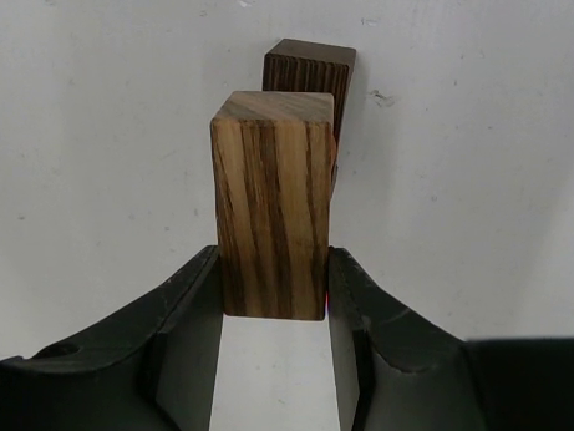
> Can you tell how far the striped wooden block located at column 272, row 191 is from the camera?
125 mm
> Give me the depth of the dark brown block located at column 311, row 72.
165 mm
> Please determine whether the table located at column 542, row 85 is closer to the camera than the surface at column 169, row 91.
yes
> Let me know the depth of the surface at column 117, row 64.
208 mm
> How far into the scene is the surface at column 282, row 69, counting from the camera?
166 mm
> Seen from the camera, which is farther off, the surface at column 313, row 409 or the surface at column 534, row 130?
the surface at column 313, row 409
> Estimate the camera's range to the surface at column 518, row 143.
191 mm
